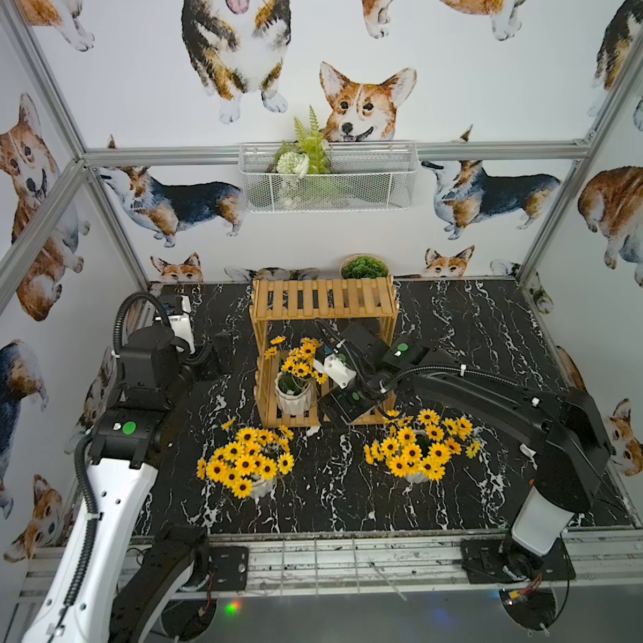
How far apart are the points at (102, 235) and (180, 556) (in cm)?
82.3
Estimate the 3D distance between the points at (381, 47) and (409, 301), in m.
0.650
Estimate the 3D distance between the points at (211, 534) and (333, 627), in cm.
28.0
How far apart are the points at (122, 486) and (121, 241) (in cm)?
84.8
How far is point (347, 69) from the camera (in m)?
0.834
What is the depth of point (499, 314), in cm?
115.9
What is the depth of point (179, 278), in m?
1.266
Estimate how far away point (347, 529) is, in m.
0.800
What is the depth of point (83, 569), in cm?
39.6
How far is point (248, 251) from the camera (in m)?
1.194
